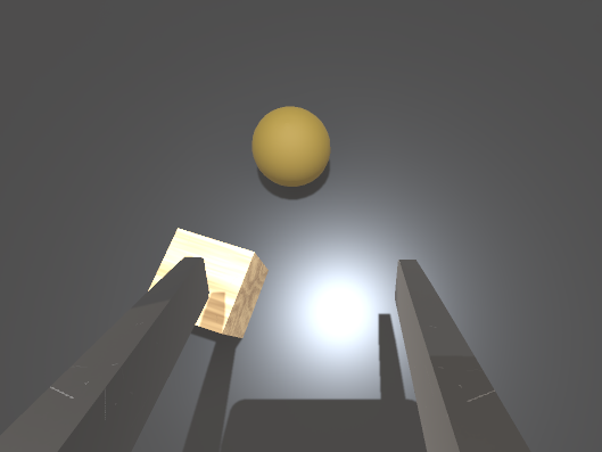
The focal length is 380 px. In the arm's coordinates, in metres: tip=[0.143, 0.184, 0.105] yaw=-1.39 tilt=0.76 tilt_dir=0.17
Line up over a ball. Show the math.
Ball: pixel (290, 146)
Going straight down, the gripper lands at: (313, 305)
Offset right in the picture ≈ -0.011 m
Offset up in the picture ≈ 0.073 m
Picture right, in the arm's axes = (cos(yaw), sin(yaw)) = (cos(-1.39), sin(-1.39)) = (0.180, -0.984)
Picture up, in the arm's axes = (-sin(yaw), cos(yaw)) = (0.984, 0.180)
Move = offset right * picture right + offset up * picture up = -0.011 * (0.180, -0.984) + 0.073 * (0.984, 0.180) = (0.070, 0.024) m
New position = tip + move = (0.143, 0.184) + (0.070, 0.024) = (0.213, 0.208) m
Distance to move = sqrt(0.070^2 + 0.024^2) = 0.074 m
Lined up before moving (within 0.02 m)? 0.074 >= 0.02, so no
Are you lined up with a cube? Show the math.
Cube: pixel (225, 280)
Going straight down, the gripper lands at: (313, 305)
Offset right in the picture ≈ -0.037 m
Offset up in the picture ≈ 0.006 m
Picture right, in the arm's axes = (cos(yaw), sin(yaw)) = (cos(-1.39), sin(-1.39)) = (0.180, -0.984)
Picture up, in the arm's axes = (-sin(yaw), cos(yaw)) = (0.984, 0.180)
Move = offset right * picture right + offset up * picture up = -0.037 * (0.180, -0.984) + 0.006 * (0.984, 0.180) = (-0.001, 0.037) m
New position = tip + move = (0.143, 0.184) + (-0.001, 0.037) = (0.142, 0.221) m
Distance to move = sqrt((-0.001)^2 + 0.037^2) = 0.037 m
Lined up (within 0.02 m)? 0.037 >= 0.02, so no
